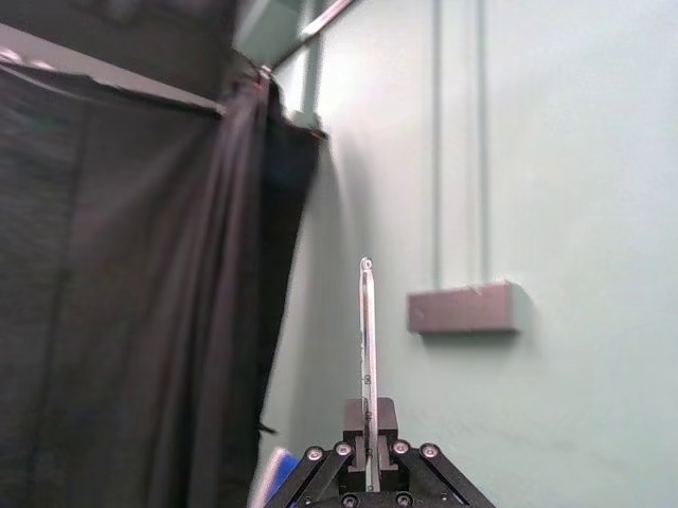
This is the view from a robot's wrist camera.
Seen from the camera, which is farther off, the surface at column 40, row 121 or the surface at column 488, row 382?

the surface at column 40, row 121

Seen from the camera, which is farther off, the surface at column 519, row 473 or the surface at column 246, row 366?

the surface at column 246, row 366

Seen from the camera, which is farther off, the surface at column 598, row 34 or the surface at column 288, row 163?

the surface at column 288, row 163

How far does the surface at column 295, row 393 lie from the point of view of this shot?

1371 mm

